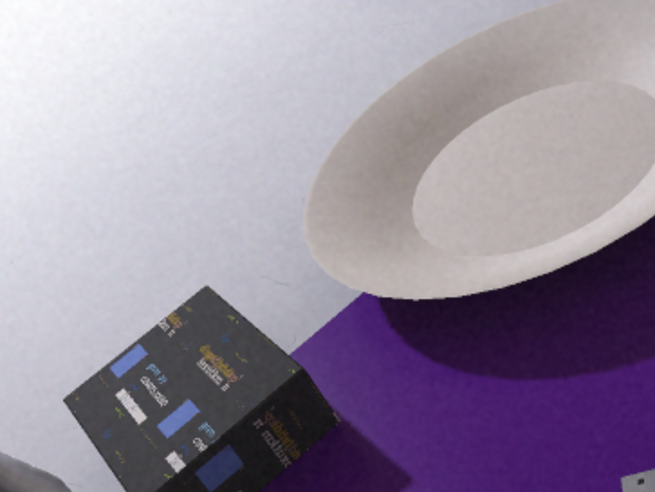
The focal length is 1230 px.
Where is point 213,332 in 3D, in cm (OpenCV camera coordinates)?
(-4.3, 3.3, 47.6)

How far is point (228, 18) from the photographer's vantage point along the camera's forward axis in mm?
819

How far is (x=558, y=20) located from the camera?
0.555 metres

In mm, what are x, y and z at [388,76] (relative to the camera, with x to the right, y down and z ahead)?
(32, -89, 640)

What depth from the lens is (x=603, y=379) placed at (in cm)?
39.9

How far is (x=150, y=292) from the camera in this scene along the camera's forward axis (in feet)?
1.920

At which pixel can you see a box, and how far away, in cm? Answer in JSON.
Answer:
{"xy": [199, 417], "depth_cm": 43.9}

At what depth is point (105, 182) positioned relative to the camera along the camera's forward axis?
0.707 m

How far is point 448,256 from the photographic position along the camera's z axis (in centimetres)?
48.1

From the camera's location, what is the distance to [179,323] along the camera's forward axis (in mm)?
493

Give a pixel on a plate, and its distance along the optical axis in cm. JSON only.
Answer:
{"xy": [531, 143], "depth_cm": 51.6}

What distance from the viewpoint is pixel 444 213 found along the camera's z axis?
1.665ft
